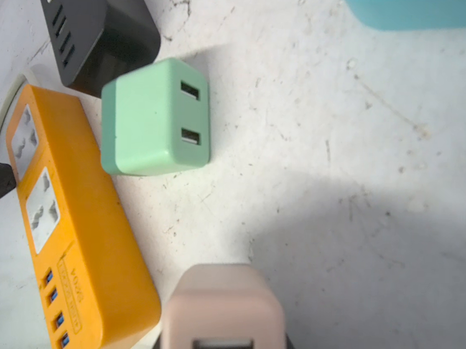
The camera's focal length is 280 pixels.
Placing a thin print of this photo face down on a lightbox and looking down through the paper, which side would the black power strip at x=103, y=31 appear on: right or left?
Right
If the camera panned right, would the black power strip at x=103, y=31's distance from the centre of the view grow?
Yes
